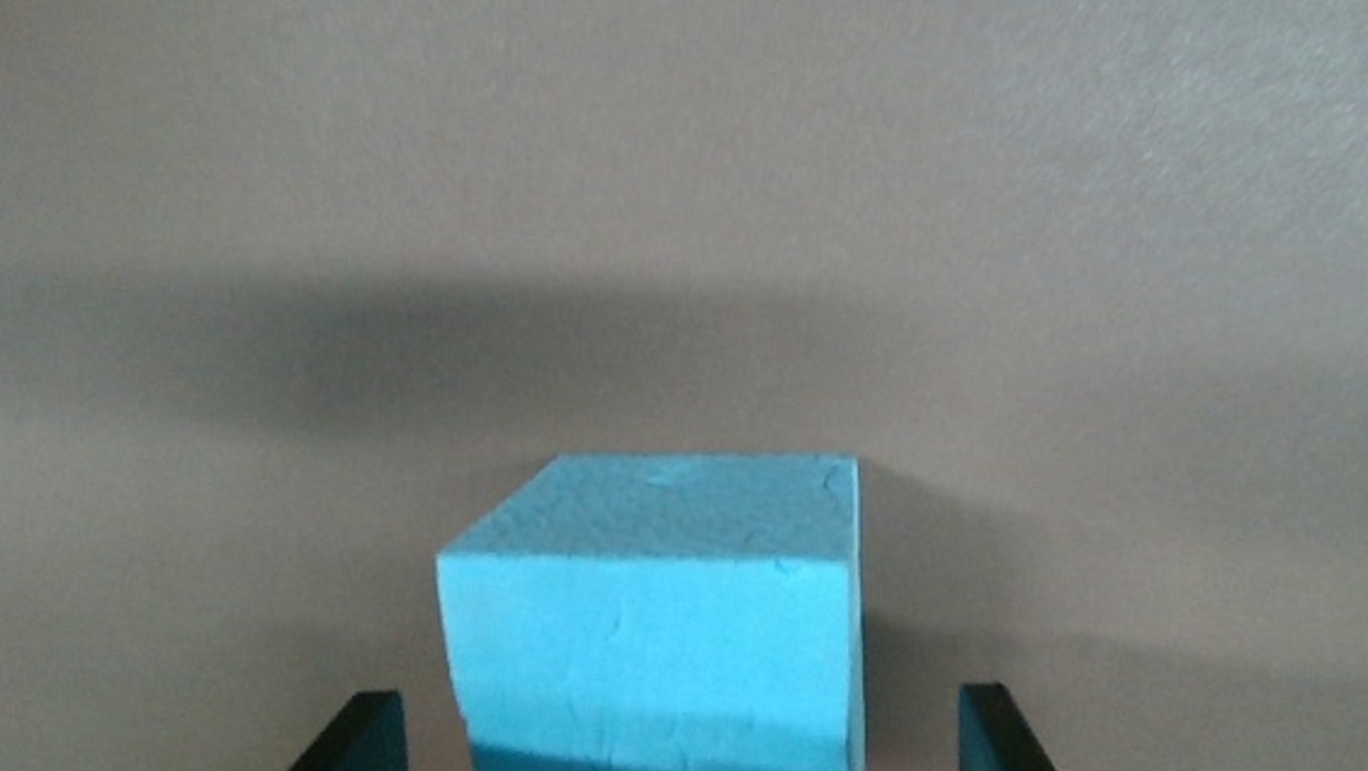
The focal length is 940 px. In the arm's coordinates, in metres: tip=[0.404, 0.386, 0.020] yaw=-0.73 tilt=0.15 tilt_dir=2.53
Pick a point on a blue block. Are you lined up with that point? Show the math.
Blue block: at (652, 614)
Where the gripper would land: (684, 699)
Error right in the image ≈ 0.003 m
Error up in the image ≈ 0.030 m
Image right, in the arm's axes = (cos(yaw), sin(yaw)) = (cos(-0.73), sin(-0.73)) = (0.745, -0.667)
Image up, in the arm's axes = (-sin(yaw), cos(yaw)) = (0.667, 0.745)
Move = error right × image right + error up × image up = 0.003 × (0.745, -0.667) + 0.030 × (0.667, 0.745) = (0.022, 0.020) m
Target = tip + move = (0.404, 0.386) + (0.022, 0.020) = (0.426, 0.406) m
Length of the move = √(0.022² + 0.020²) = 0.030 m
Lined up (within 0.02 m)? 0.030 ≥ 0.02, so no
